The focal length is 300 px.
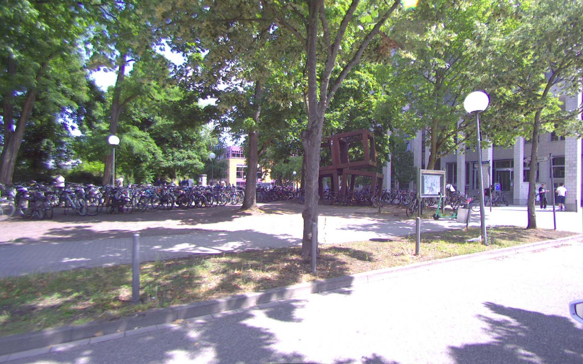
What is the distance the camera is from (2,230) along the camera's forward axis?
24.8 ft

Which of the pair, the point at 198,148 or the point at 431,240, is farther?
the point at 198,148

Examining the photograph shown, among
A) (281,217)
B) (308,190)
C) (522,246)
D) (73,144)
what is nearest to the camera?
(308,190)

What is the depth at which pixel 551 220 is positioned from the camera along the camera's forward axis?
1313 cm

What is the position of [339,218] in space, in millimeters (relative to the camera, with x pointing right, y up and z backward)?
(1789, -1304, -11704)

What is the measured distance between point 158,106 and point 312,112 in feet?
24.0

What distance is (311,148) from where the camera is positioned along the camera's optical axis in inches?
229

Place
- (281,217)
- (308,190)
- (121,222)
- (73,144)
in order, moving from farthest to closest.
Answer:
(73,144) > (281,217) > (121,222) > (308,190)

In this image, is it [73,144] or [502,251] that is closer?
[502,251]

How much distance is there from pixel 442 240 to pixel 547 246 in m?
2.94

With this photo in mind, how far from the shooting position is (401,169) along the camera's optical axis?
1534 inches

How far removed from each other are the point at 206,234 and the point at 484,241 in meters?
7.21

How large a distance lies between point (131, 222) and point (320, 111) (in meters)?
6.95

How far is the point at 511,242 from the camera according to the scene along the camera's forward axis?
7731mm

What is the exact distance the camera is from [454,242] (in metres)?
7.46

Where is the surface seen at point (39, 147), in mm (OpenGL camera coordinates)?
(-23455, 3279, -27521)

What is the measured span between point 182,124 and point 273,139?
4.08m

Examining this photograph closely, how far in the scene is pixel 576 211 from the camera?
725 inches

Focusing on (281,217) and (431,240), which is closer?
(431,240)

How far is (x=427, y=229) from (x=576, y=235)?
496cm

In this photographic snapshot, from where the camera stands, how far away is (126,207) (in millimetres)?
12959

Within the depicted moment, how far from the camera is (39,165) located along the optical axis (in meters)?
26.7

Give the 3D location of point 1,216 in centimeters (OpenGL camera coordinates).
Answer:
(-918, -96, -939)
